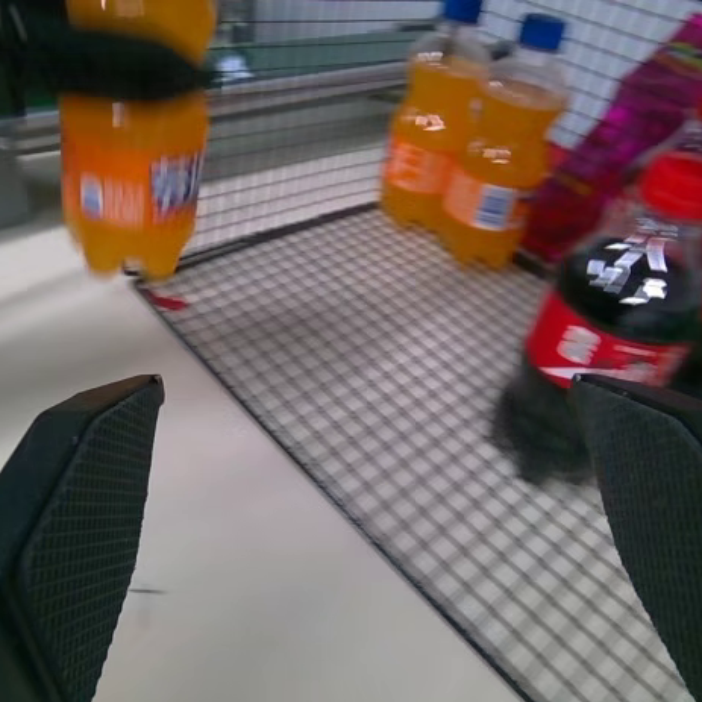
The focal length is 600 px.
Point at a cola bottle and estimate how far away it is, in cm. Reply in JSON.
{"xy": [623, 303], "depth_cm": 23.0}
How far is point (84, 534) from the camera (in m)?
0.069
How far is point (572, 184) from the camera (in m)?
0.445
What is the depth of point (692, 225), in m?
0.217
